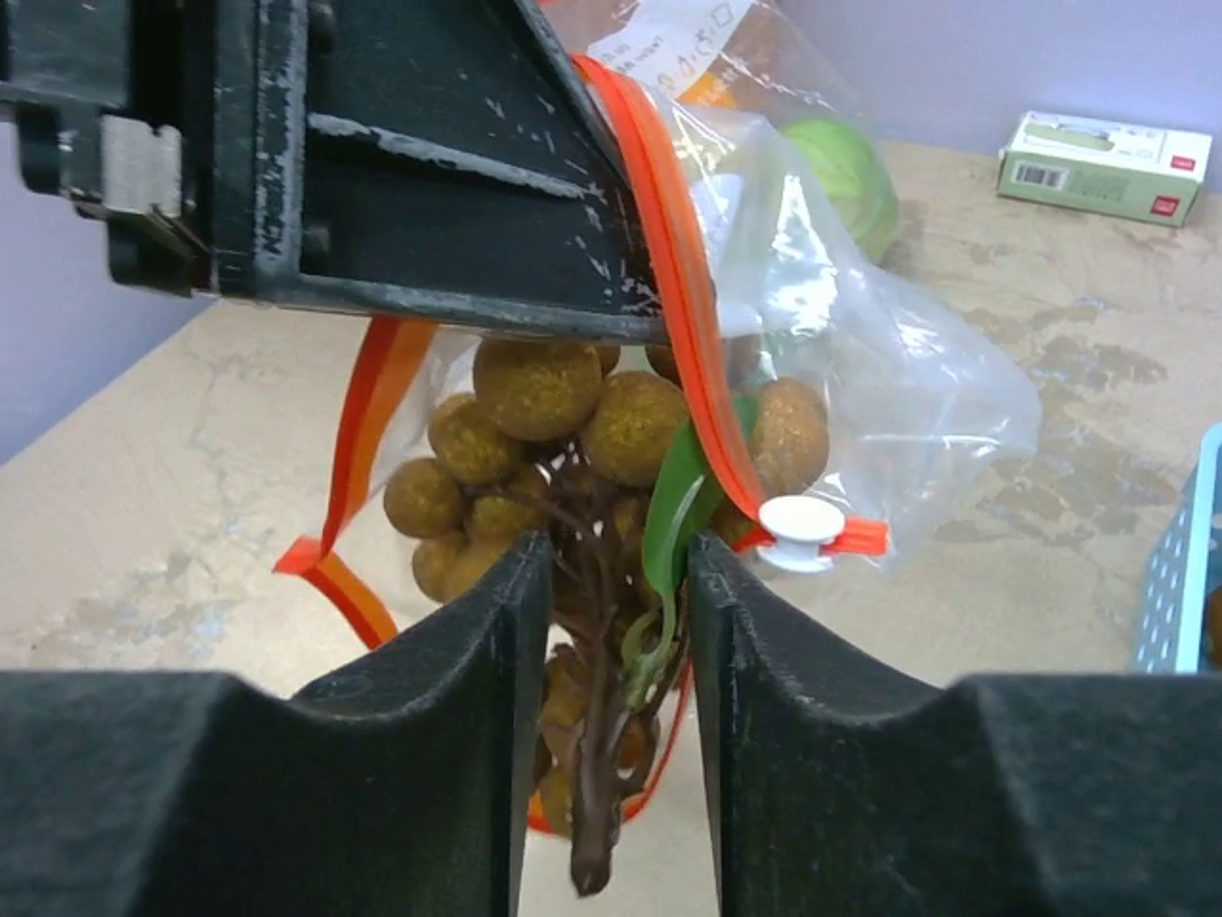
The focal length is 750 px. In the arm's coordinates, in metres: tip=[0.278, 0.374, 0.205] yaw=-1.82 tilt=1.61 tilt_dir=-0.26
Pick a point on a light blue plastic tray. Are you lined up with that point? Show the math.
Light blue plastic tray: pixel (1186, 562)
Where the gripper would land if lowered straight down: (618, 549)
Error right in the image: about 0.172 m
Error up in the image: about 0.052 m
Image right, in the arm's axes = (cos(yaw), sin(yaw)) = (cos(-1.82), sin(-1.82)) = (-0.247, -0.969)
Image up, in the arm's axes = (-sin(yaw), cos(yaw)) = (0.969, -0.247)
Move = error right * image right + error up * image up = 0.172 * (-0.247, -0.969) + 0.052 * (0.969, -0.247) = (0.008, -0.180) m
Goal = tip + move = (0.278, 0.374) + (0.008, -0.180) = (0.286, 0.194) m
Distance to move = sqrt(0.008^2 + (-0.180)^2) = 0.180 m
Lined up (within 0.02 m)? 0.180 >= 0.02, so no
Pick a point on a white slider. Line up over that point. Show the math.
White slider: pixel (804, 524)
Where the gripper would land if lowered straight down: (618, 549)
Error right in the image: about 0.035 m
Error up in the image: about -0.004 m
Image right, in the arm's axes = (cos(yaw), sin(yaw)) = (cos(-1.82), sin(-1.82)) = (-0.247, -0.969)
Image up, in the arm's axes = (-sin(yaw), cos(yaw)) = (0.969, -0.247)
Move = error right * image right + error up * image up = 0.035 * (-0.247, -0.969) + (-0.004) * (0.969, -0.247) = (-0.013, -0.033) m
Goal = tip + move = (0.278, 0.374) + (-0.013, -0.033) = (0.265, 0.341) m
Distance to move = sqrt((-0.013)^2 + (-0.033)^2) = 0.035 m
Lined up to begin with (within 0.02 m)? 0.035 >= 0.02, so no
